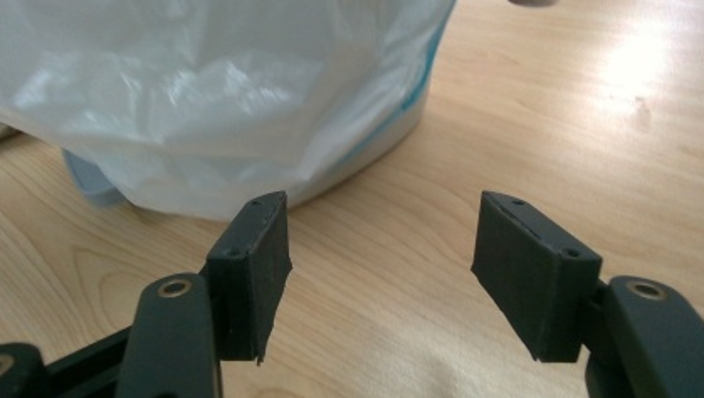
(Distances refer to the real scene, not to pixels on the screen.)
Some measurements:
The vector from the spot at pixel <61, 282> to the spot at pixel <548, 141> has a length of 0.27 metres.
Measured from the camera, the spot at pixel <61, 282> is 0.18 metres away.
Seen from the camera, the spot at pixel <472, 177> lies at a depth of 0.20 metres.
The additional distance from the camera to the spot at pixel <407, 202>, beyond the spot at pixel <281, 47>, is 0.09 metres.
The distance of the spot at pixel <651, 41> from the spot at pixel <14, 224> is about 0.46 metres.
